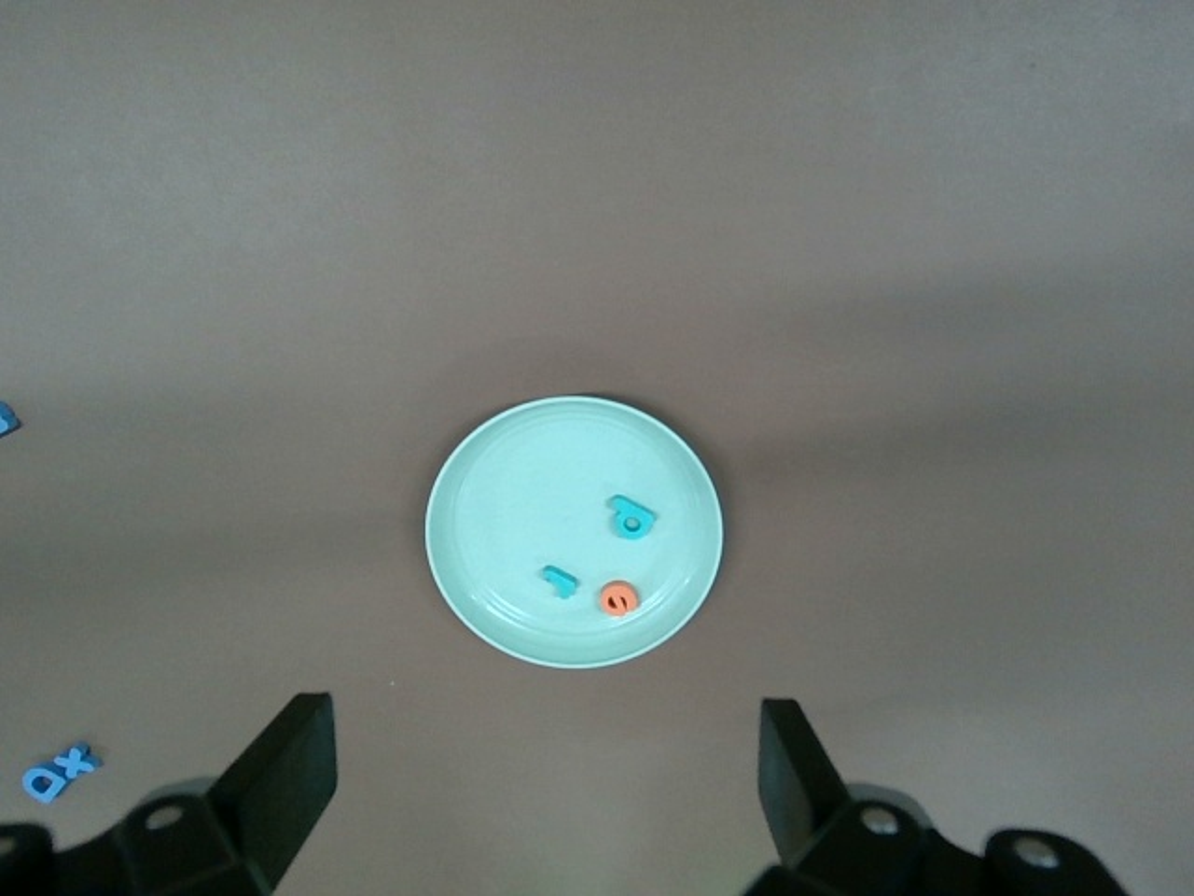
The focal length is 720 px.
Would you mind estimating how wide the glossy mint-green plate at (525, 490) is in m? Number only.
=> 0.197
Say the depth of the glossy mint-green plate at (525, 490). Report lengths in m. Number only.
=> 0.493
